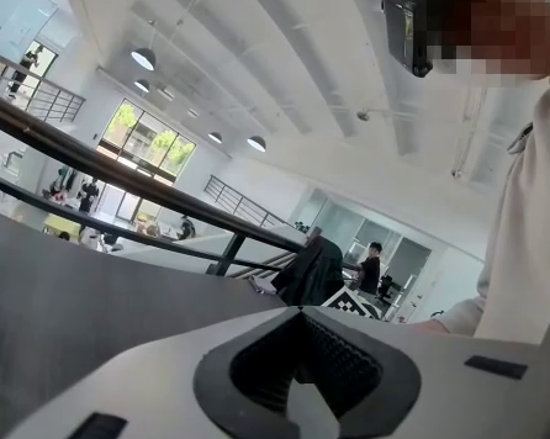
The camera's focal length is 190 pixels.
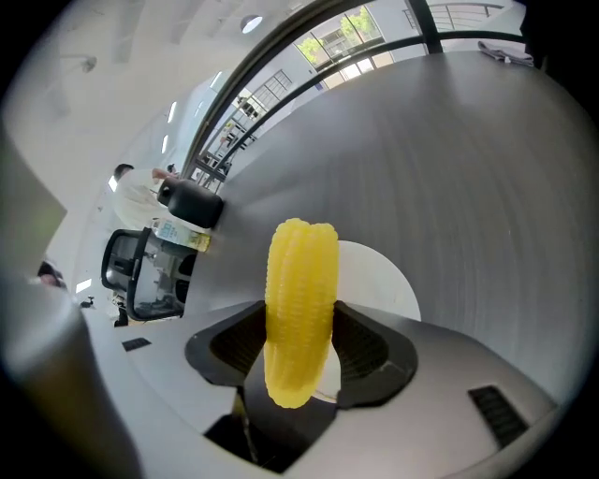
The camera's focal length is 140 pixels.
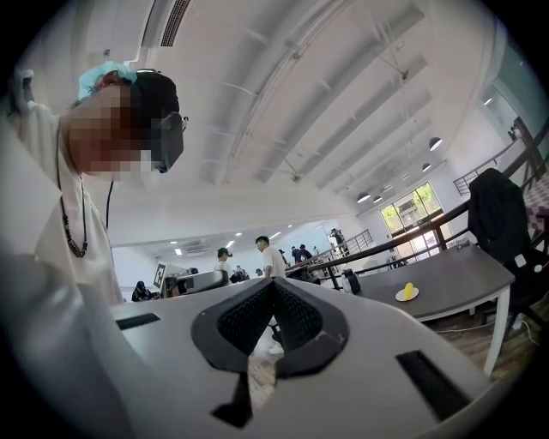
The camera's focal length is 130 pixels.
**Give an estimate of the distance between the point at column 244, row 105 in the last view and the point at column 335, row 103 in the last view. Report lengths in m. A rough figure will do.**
1.8

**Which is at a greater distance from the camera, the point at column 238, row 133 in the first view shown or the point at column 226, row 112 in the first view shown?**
point at column 238, row 133 in the first view shown

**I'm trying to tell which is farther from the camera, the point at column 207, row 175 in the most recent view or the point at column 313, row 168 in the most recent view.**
point at column 313, row 168 in the most recent view

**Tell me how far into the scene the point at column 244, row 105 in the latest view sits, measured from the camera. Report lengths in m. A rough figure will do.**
1.6

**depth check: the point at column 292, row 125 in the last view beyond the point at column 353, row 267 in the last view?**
nope

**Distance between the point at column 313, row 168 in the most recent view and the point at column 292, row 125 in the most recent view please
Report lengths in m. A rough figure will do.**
1.7

